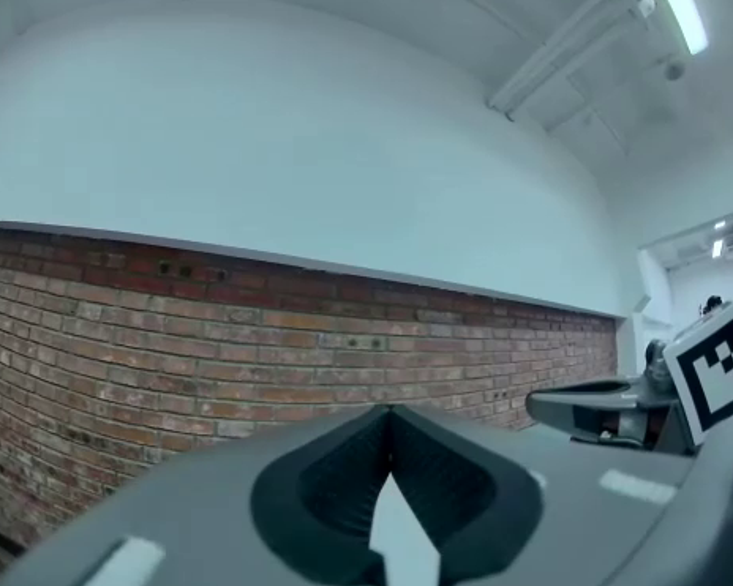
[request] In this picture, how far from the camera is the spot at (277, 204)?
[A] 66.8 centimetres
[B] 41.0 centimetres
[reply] [A] 66.8 centimetres
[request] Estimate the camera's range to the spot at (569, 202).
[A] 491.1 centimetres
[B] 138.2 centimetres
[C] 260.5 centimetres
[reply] [B] 138.2 centimetres
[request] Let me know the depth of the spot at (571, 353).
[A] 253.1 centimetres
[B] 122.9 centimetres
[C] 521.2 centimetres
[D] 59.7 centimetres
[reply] [B] 122.9 centimetres
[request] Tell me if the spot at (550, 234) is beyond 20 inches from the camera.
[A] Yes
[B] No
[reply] [A] Yes
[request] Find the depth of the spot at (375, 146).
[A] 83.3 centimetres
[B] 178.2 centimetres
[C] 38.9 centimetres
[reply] [A] 83.3 centimetres
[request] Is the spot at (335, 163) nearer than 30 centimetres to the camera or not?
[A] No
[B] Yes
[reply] [A] No
